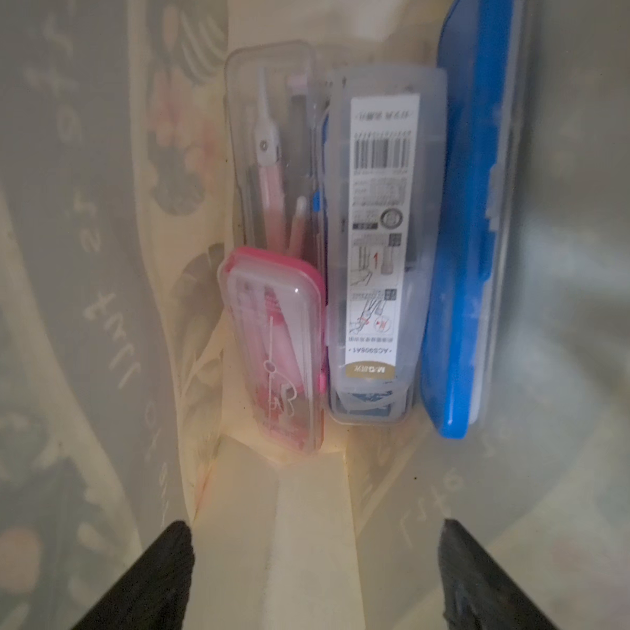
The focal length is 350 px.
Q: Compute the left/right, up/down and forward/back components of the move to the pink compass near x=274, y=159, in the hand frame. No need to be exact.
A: left: 1 in, up: 3 in, forward: 6 in
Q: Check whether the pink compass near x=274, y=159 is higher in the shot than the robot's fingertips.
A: yes
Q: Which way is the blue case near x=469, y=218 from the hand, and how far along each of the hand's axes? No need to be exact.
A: right: 2 in, up: 3 in, forward: 3 in
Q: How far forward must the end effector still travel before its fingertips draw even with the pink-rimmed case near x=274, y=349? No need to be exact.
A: 5 in
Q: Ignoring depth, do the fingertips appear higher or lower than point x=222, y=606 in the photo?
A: higher
